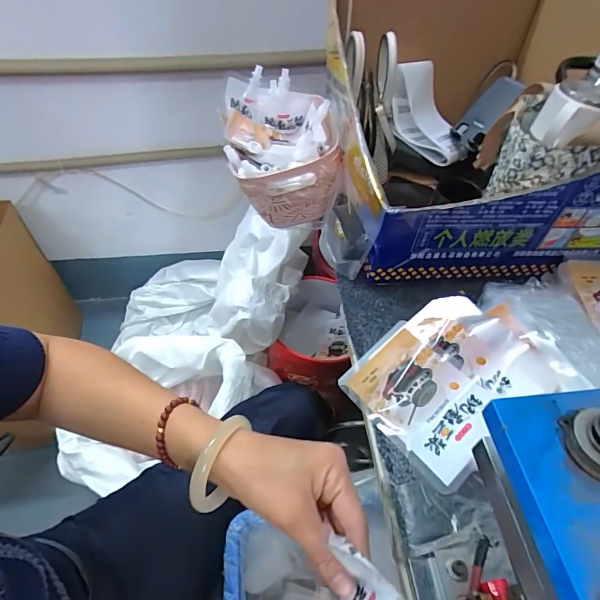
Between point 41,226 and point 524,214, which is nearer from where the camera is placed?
point 524,214

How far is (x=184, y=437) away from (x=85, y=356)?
13.4 centimetres

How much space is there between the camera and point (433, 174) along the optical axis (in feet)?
2.30

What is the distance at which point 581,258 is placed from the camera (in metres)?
0.55

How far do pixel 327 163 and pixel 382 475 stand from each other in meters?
0.40

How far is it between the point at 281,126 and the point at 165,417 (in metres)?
0.58

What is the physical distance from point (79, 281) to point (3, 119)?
20.37 inches

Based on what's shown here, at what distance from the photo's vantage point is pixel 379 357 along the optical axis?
18.36 inches

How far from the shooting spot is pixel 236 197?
43.32 inches

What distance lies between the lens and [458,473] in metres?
0.37

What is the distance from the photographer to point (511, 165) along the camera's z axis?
471 millimetres

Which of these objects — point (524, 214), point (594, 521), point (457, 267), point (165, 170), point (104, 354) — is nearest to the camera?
point (594, 521)

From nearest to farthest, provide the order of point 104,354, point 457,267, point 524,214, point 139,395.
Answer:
point 139,395 < point 104,354 < point 524,214 < point 457,267

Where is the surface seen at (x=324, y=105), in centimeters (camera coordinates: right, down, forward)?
(3.9, -31.2, 65.4)

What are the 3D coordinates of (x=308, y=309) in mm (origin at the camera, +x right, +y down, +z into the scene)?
(23, 27, 1103)

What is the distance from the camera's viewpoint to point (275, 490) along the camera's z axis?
0.27 metres

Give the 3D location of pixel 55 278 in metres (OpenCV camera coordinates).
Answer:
(-0.692, -0.062, 1.154)

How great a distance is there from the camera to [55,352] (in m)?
0.36

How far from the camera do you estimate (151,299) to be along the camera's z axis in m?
1.25

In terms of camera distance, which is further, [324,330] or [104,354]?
[324,330]

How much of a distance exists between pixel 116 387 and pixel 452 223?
39.6cm

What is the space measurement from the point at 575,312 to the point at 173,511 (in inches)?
21.20

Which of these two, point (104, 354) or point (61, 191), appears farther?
point (61, 191)
